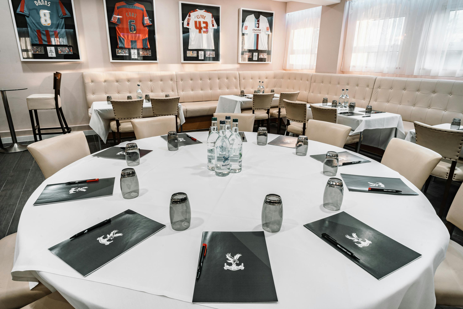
> The red pen near (83, 181) or the black pen near (91, 228), which one's closer? Reply in plain English.
Looks like the black pen.
> How far back from the lens is the glass tumbler near (180, 211) (mm)? Reply in plain English.
About 922 millimeters from the camera.
> Say how far the red pen near (83, 181) is from the glass tumbler near (180, 211). In mm, please. Reply in plain English.
The distance is about 532 millimeters.
> For this photo, is the clear glass water bottle near (222, 153) or the black menu folder near (364, 244) closer to the camera? Reply in plain English.
The black menu folder is nearer.
> Find the depth of the point at (143, 228). In mm, please. Reply in plain English.
About 936 millimeters.
